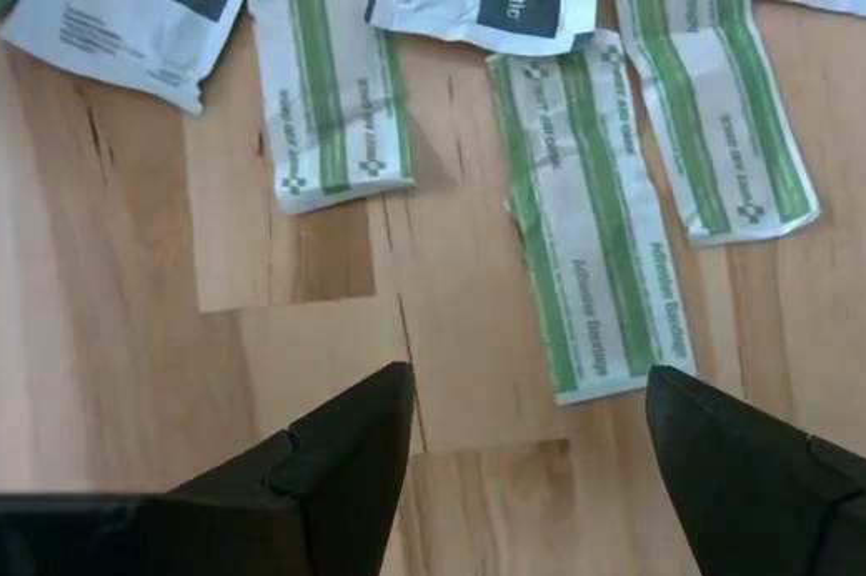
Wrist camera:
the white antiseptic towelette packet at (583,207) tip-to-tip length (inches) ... 3
